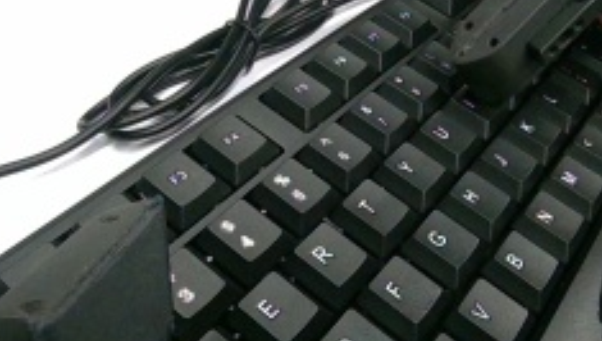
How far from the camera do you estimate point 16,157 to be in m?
0.168

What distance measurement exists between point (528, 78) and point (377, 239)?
0.074 meters

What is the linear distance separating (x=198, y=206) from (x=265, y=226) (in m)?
0.018

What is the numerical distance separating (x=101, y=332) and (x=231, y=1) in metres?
0.183

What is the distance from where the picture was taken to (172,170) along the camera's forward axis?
14.2 centimetres

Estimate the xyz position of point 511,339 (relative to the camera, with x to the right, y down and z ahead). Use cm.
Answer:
(4.8, 3.9, 12.3)

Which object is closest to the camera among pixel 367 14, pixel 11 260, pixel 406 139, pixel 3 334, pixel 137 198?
pixel 3 334

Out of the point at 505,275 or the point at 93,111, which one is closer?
the point at 505,275

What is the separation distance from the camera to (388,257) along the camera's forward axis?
13.9 centimetres

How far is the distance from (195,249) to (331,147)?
0.047 metres

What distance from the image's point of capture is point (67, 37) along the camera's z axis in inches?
8.12

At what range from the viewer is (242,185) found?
0.147 m

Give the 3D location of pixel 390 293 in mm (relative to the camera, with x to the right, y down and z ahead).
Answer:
(21, 29, 127)

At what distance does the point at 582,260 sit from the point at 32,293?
135 mm

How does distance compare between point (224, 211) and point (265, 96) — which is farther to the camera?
point (265, 96)

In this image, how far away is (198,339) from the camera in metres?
0.120

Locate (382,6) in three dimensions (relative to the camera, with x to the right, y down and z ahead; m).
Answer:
(0.031, -0.060, 0.206)

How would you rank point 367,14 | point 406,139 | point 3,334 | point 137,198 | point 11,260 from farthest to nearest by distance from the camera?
point 367,14 → point 406,139 → point 137,198 → point 11,260 → point 3,334

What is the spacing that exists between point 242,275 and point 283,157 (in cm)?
3.8

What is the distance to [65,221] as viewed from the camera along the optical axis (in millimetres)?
120

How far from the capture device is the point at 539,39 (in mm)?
158

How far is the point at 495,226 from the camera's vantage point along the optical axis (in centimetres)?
14.5

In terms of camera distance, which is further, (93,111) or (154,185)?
(93,111)
